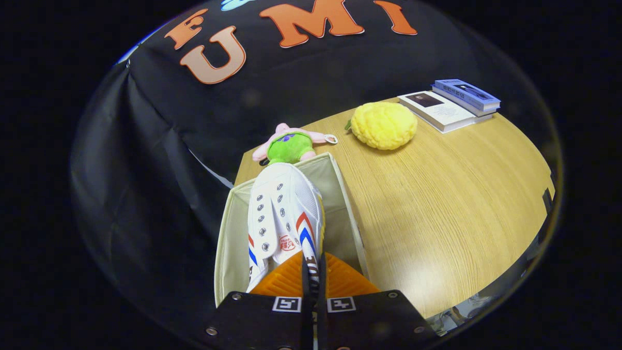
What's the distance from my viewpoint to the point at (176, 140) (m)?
0.678 metres.

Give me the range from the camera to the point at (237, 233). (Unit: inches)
9.4 inches.

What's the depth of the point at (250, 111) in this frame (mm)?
704 millimetres.

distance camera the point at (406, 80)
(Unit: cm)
57.5 centimetres.

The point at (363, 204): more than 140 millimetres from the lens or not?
Yes.

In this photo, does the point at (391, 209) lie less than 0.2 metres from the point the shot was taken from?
No.

